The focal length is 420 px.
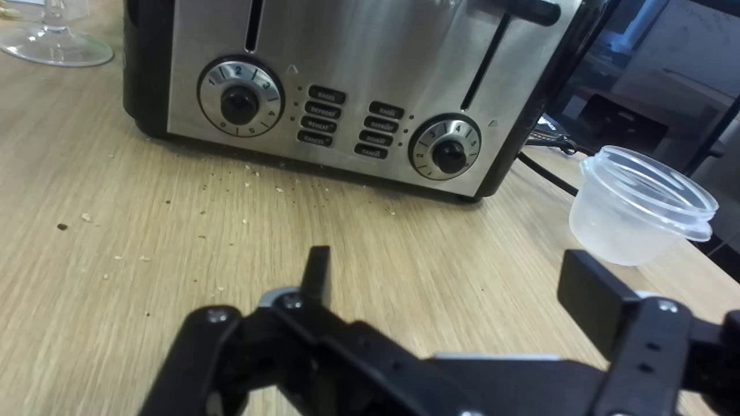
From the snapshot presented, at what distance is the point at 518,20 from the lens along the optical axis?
253mm

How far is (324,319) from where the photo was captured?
0.11m

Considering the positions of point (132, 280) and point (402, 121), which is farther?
point (402, 121)

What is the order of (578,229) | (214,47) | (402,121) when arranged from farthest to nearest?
(578,229), (402,121), (214,47)

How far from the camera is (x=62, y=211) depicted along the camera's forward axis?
0.21 metres

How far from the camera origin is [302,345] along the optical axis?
0.10 m

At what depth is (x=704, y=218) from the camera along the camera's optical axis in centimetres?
31.5

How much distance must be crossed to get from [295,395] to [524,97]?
24.7cm

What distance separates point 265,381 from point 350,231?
161 millimetres

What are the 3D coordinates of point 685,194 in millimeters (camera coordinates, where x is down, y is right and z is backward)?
(-13, 258, -347)

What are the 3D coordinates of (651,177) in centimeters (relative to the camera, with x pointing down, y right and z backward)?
(-2.8, 23.7, -35.7)

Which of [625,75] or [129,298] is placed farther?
[625,75]

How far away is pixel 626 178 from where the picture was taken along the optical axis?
325mm

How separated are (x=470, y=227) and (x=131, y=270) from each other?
0.742 feet

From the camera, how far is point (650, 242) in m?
0.33

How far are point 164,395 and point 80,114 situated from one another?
0.27 m

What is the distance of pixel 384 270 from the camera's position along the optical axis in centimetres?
25.2
